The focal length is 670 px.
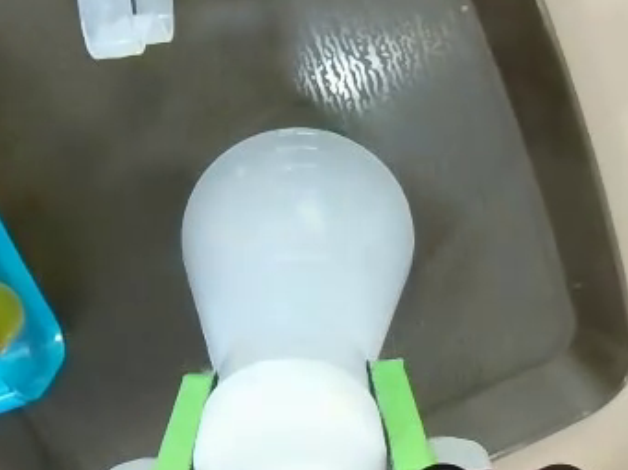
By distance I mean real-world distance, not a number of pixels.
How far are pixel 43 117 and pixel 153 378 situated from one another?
0.123 metres

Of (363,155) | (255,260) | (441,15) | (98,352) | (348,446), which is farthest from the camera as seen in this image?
(98,352)

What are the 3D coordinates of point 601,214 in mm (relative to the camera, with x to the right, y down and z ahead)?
(115, -8, 251)

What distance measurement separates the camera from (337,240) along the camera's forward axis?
0.601 ft

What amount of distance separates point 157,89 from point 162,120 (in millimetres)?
12

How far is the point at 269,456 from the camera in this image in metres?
0.118

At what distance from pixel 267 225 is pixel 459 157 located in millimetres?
110

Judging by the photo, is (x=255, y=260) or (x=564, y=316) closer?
(x=255, y=260)

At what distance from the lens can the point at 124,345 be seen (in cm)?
28.0

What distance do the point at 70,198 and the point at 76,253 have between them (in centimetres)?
2.4

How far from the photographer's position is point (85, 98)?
246mm

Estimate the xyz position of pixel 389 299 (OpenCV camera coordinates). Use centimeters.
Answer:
(2.1, 1.8, 18.7)

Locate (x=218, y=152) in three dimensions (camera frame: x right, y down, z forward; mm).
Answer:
(-37, -32, 257)

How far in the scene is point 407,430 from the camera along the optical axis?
4.78 inches

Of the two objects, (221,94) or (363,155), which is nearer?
(363,155)

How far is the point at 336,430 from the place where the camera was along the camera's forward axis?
119 millimetres

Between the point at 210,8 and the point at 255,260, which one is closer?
the point at 255,260

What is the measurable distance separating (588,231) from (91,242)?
205mm

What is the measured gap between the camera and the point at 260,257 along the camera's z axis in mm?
175

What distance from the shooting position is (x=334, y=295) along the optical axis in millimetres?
161

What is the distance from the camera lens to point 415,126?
26.0 centimetres

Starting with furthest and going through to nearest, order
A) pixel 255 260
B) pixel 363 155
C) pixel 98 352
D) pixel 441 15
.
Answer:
pixel 98 352 > pixel 441 15 > pixel 363 155 > pixel 255 260

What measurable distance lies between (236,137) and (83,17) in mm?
114
